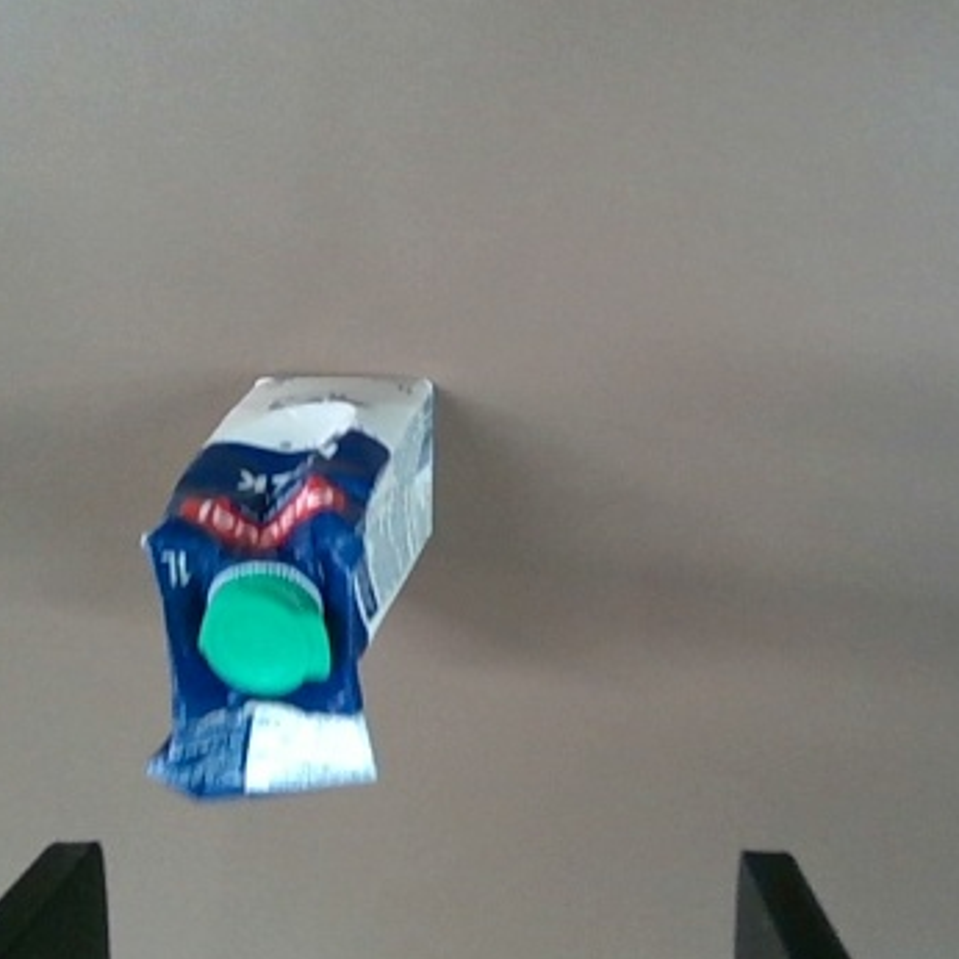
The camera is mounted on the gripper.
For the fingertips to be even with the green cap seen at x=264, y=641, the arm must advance 4.5 in.
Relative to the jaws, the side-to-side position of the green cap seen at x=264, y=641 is 1.9 in left.
